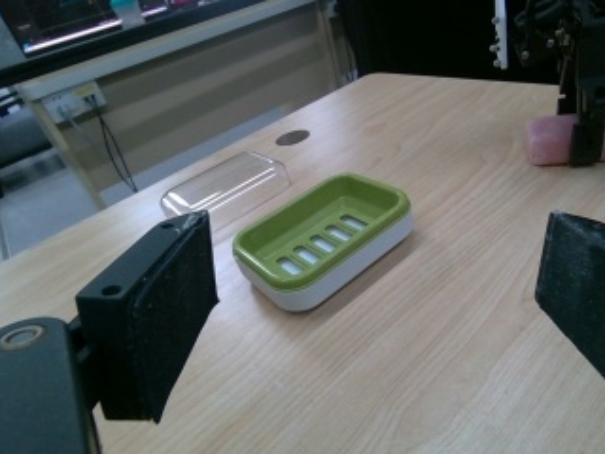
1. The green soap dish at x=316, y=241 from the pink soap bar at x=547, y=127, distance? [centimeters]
23.2 cm
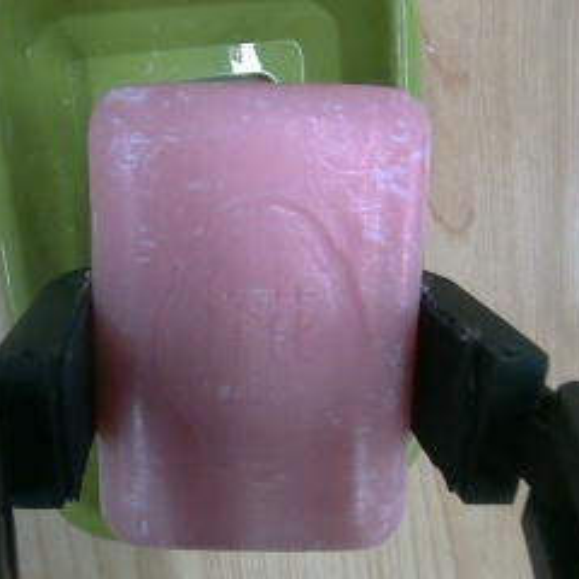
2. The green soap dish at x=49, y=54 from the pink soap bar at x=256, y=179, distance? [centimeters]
7.1 cm
